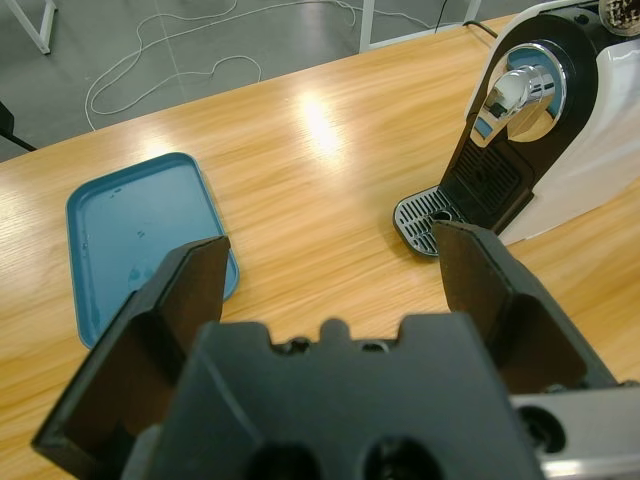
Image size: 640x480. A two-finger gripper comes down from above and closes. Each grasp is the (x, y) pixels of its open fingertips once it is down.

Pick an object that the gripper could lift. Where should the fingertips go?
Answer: [[60, 239], [92, 236]]

